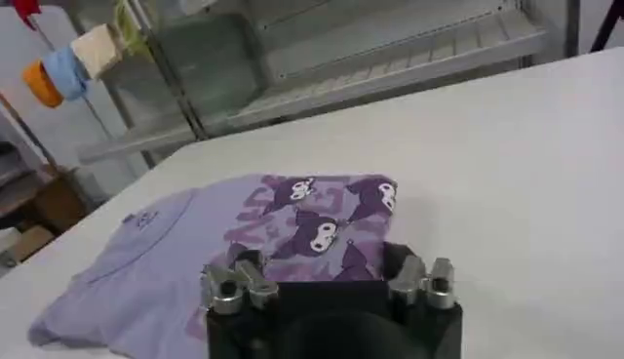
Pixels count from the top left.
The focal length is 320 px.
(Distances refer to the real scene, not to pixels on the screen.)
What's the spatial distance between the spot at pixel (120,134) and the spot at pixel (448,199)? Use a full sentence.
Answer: The vector from the spot at pixel (120,134) to the spot at pixel (448,199) has a length of 177.4 cm.
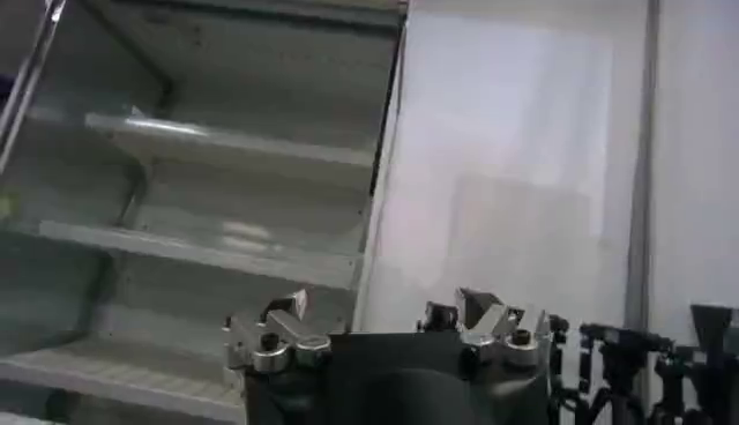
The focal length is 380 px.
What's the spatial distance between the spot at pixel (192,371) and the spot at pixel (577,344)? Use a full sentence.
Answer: The vector from the spot at pixel (192,371) to the spot at pixel (577,344) has a length of 130.9 cm.
